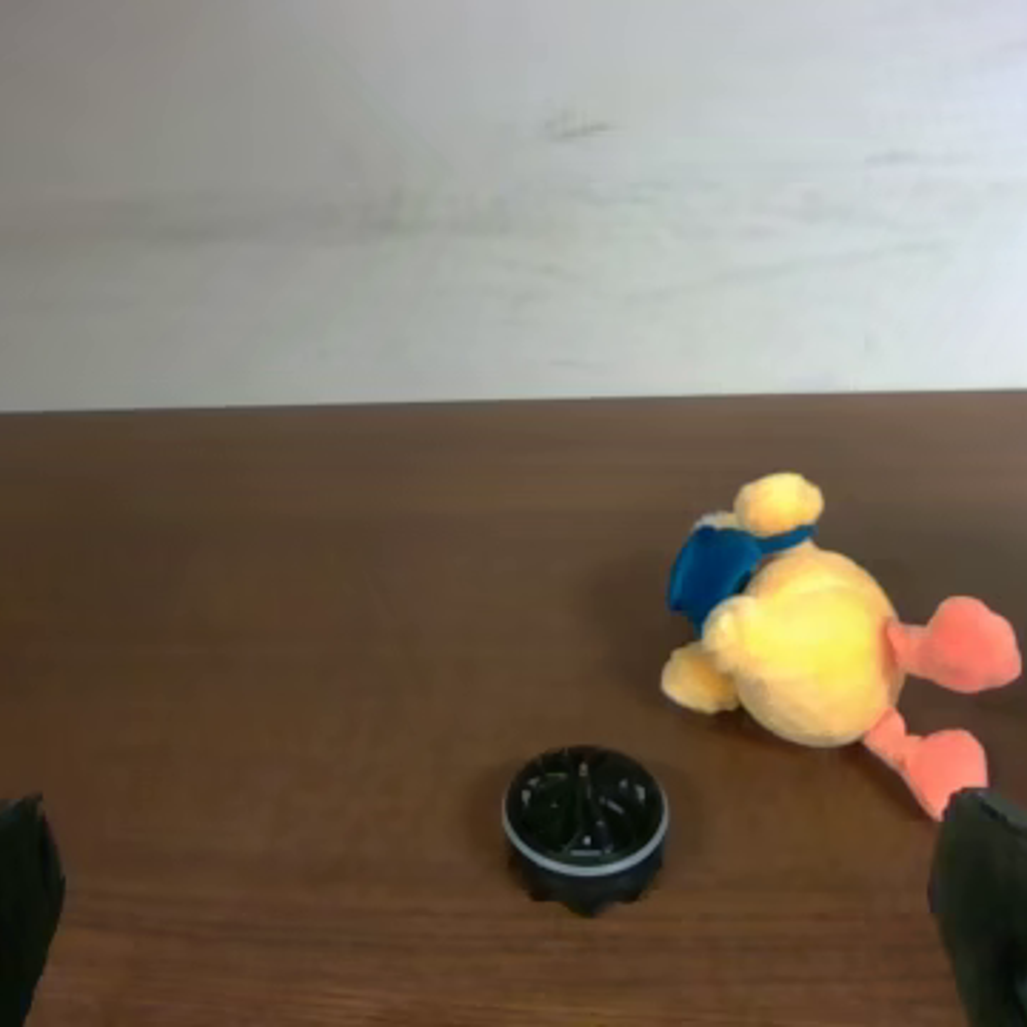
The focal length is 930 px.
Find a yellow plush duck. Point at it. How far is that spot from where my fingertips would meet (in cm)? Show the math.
Where the fingertips would meet: at (493, 843), depth ≈ 9.5 cm
Yellow plush duck: at (805, 654), depth ≈ 30.5 cm
Forward = object depth − fingertip depth = 30.5 − 9.5 = 21.0 cm
Right of the fingertips ≈ 10.1 cm
Down from the fingertips ≈ 1.2 cm
Distance = √(forward² + right² + down²) = √(21.0² + 10.1² + 1.2²) = 23.3 cm
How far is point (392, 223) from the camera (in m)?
0.58
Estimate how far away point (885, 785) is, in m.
0.32
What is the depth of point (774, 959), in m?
0.26
